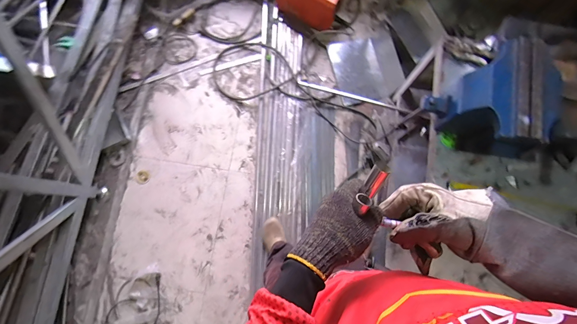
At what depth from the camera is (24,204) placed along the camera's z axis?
1315 millimetres

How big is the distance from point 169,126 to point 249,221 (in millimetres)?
625

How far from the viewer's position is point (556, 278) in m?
0.340

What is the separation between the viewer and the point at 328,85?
146.0 cm

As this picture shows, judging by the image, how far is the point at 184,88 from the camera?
4.799ft

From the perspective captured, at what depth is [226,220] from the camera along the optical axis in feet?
4.407

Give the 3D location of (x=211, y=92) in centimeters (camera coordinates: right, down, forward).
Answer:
(-39.2, -35.5, 145.3)

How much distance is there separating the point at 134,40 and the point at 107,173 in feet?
2.312

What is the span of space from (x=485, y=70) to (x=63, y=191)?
150.1 cm

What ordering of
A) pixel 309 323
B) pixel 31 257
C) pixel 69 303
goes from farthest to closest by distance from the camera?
pixel 69 303, pixel 31 257, pixel 309 323

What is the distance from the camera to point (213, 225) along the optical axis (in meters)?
1.337

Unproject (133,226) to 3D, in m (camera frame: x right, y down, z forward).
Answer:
(-0.733, 0.304, 1.337)

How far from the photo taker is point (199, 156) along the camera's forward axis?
140.9cm

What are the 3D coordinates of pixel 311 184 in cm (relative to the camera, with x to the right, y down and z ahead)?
(10.9, 10.7, 136.1)

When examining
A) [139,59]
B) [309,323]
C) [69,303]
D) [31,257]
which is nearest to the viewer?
[309,323]

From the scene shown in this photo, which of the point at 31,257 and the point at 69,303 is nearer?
the point at 31,257

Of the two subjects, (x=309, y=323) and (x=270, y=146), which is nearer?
(x=309, y=323)

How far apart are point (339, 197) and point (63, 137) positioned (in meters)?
1.167

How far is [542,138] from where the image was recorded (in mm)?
640

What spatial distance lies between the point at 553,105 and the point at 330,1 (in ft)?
3.290

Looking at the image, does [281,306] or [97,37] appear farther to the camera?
[97,37]

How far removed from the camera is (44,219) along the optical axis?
44.73 inches

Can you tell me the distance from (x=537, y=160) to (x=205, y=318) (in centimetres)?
137.8
